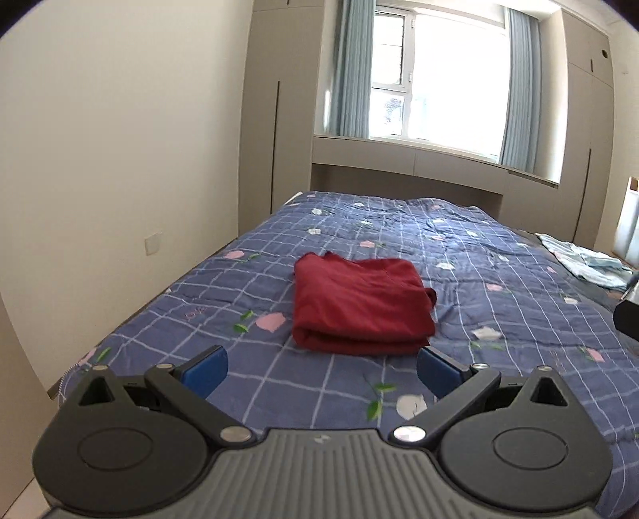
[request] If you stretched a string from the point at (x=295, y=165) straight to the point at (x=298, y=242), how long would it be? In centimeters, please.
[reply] 136.8 centimeters
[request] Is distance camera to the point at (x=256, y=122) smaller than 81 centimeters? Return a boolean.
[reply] false
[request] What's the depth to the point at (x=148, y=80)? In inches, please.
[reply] 36.9 inches
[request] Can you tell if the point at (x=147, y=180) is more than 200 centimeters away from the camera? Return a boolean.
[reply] false
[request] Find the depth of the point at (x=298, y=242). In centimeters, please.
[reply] 75.9 centimeters
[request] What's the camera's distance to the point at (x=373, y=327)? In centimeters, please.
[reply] 37.8 centimeters
